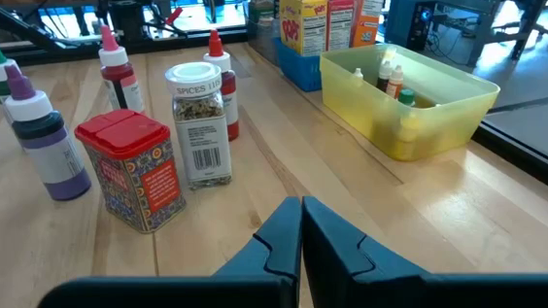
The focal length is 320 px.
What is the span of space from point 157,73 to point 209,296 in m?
0.57

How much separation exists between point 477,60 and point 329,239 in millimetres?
3310

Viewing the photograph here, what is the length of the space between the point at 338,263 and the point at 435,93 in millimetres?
404

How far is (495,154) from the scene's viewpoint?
34.2cm

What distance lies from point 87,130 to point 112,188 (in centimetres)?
4.7

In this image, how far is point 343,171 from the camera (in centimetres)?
32.2

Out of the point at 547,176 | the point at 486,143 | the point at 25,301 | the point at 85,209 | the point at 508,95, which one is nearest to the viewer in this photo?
the point at 25,301

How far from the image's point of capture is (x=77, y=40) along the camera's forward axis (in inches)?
24.69

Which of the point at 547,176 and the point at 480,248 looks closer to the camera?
the point at 480,248

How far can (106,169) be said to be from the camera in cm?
23.8

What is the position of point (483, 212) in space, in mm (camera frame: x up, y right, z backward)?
(-51, 184, -272)

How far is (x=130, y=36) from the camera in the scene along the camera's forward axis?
626 mm

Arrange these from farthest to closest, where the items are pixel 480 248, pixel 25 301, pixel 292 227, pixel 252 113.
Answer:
pixel 252 113
pixel 480 248
pixel 25 301
pixel 292 227

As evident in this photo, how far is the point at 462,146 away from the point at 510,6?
3.30m

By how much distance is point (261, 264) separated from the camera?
6.2 centimetres

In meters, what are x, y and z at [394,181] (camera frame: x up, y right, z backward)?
(-0.027, 0.119, -0.308)

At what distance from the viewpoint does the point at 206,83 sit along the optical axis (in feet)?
0.81

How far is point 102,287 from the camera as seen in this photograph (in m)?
0.03

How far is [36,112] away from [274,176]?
0.673 feet

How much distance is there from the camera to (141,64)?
589 millimetres

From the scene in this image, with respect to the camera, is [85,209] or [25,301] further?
[85,209]

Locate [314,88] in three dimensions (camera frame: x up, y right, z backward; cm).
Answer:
(9.8, 6.1, -47.9)

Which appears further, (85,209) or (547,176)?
(547,176)
